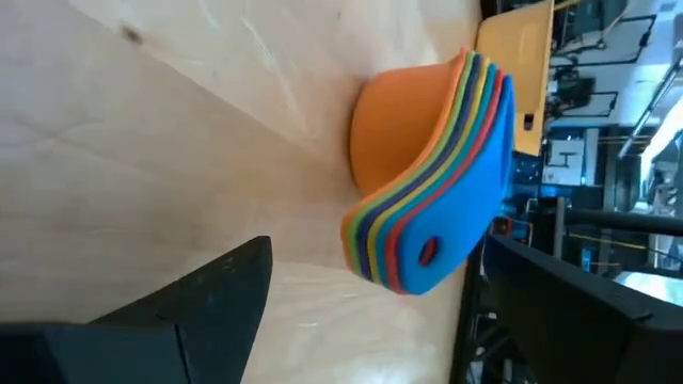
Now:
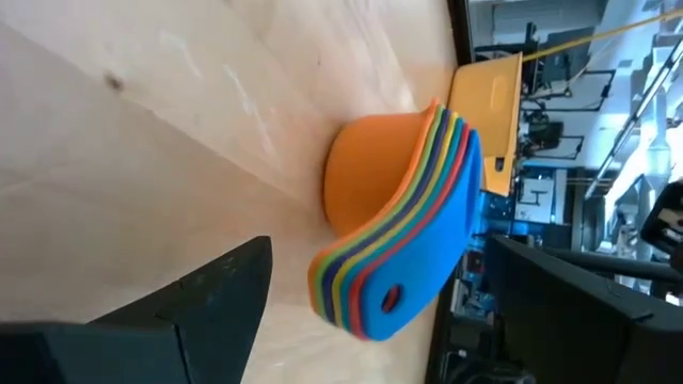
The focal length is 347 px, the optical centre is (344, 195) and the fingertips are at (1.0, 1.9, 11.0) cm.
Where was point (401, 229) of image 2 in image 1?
[435, 181]
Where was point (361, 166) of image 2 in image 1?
[388, 122]
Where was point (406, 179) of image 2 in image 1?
[438, 129]
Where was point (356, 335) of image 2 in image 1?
[394, 290]
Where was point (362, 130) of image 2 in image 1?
[387, 83]
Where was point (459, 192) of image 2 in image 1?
[494, 142]
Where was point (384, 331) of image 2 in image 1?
[422, 285]
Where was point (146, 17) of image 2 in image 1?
out of view
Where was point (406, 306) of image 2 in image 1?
[444, 259]
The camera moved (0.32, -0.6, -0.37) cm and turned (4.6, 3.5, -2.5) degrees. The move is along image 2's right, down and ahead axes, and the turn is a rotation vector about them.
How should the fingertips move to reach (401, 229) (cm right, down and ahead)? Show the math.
In image 1: (435, 181)
Lens distortion: small
Corrected for the turn = (435, 181) rotated by (-4.6, -3.5, 2.5) degrees = (413, 212)
Parallax in y = 212 - 229 = -17 px
Pixels from centre = 212 - 195 = 17 px
Depth = (focal length · move down - pixels from centre · move ahead) / parallax = (347 · (-0.6) - 17 · (-0.37)) / (-17) = (-208.2 - (-6.29)) / (-17) = -201.91 / (-17) = 11.9 cm
Right of the camera = (x - centre x) · depth / focal length = (401 - 344) · 11.9 / 347 = 2.0 cm
Down from the camera = (y - centre y) · depth / focal length = (229 - 195) · 11.9 / 347 = 1.2 cm
Offset = (right, down, depth) - fingertips = (2.0, 1.2, 11.9) - (1.0, 1.9, 11.0) = (1.0, -0.7, 0.9) cm
Is that point where the fingertips would close? maybe
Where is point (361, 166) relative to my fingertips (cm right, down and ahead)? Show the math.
In image 1: (388, 122)
Lens distortion: small
Corrected for the turn = (388, 122) rotated by (-4.6, -3.5, 2.5) degrees = (369, 153)
Parallax in y = 153 - 166 = -13 px
Pixels from centre = 153 - 195 = -42 px
Depth = (focal length · move down - pixels from centre · move ahead) / parallax = (347 · (-0.6) - (-42) · (-0.37)) / (-13) = (-208.2 - 15.54) / (-13) = -223.74 / (-13) = 17.2 cm
Right of the camera = (x - centre x) · depth / focal length = (361 - 344) · 17.2 / 347 = 0.8 cm
Down from the camera = (y - centre y) · depth / focal length = (166 - 195) · 17.2 / 347 = -1.4 cm
Offset = (right, down, depth) - fingertips = (0.8, -1.4, 17.2) - (1.0, 1.9, 11.0) = (-0.2, -3.3, 6.2) cm
Is that point where the fingertips would close? no
